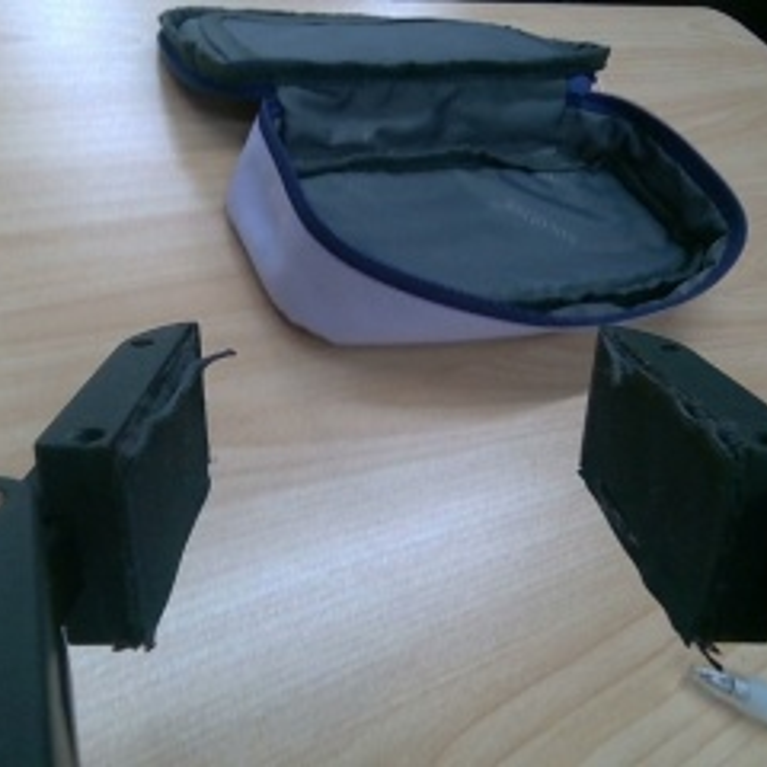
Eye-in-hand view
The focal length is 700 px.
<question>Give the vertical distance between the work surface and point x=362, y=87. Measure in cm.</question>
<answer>Its height is 2.9 cm.</answer>
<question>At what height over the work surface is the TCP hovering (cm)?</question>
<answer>The tips are 11.1 cm up.</answer>
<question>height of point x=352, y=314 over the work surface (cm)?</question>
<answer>It's 2.3 cm up.</answer>
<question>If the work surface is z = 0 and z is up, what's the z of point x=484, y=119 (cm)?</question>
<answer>Its height is 2.0 cm.</answer>
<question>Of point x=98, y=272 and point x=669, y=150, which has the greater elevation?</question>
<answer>Point x=669, y=150 is higher.</answer>
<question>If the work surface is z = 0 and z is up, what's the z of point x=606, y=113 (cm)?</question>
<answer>Its height is 3.2 cm.</answer>
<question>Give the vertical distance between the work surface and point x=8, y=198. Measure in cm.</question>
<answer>Its height is 0.0 cm.</answer>
